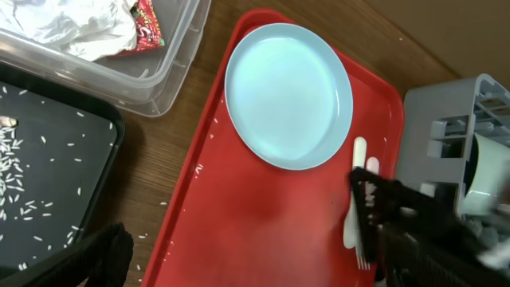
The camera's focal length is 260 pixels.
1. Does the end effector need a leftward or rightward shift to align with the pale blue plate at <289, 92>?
right
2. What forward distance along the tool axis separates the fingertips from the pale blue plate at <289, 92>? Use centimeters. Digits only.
26.7
